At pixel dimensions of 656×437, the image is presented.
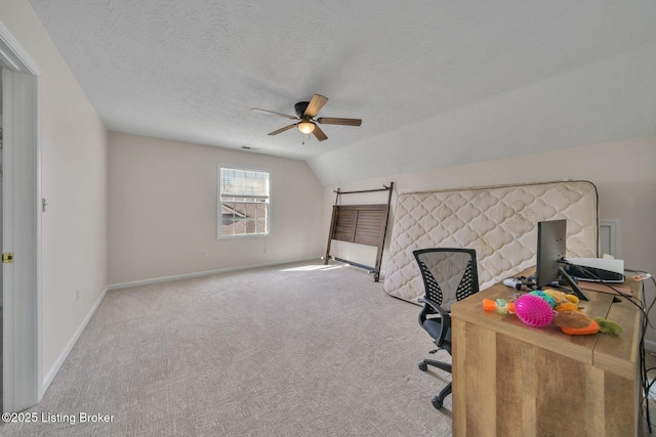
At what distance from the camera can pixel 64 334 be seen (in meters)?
2.05

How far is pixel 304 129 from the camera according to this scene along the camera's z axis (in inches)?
110

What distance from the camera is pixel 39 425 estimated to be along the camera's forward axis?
144cm

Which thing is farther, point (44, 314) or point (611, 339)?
point (44, 314)

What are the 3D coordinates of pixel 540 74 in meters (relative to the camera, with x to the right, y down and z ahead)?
(1.89, -1.29, 2.13)

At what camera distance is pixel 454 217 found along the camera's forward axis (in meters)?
3.37

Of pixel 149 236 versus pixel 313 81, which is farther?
pixel 149 236

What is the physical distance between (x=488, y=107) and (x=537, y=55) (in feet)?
2.86

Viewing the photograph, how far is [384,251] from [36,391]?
14.5 ft

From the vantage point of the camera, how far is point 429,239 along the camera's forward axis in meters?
3.52

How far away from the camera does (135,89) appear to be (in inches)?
98.2

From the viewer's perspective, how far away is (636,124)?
225 centimetres

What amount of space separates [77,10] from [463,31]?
2540 mm

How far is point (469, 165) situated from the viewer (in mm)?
3521

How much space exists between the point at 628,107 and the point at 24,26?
4.64m

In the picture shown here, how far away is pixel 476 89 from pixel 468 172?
55.5 inches

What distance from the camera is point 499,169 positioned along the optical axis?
3.24 metres

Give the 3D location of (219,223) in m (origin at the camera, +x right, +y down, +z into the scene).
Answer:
(-2.16, 0.10, 4.78)

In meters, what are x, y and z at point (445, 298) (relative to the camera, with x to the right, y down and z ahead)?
(0.93, 0.63, 1.89)

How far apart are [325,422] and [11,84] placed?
287cm

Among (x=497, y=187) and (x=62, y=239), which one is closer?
(x=62, y=239)

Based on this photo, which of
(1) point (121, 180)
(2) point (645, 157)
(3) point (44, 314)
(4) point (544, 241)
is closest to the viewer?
(4) point (544, 241)

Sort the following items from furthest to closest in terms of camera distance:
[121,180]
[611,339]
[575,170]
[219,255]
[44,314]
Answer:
1. [219,255]
2. [121,180]
3. [575,170]
4. [44,314]
5. [611,339]
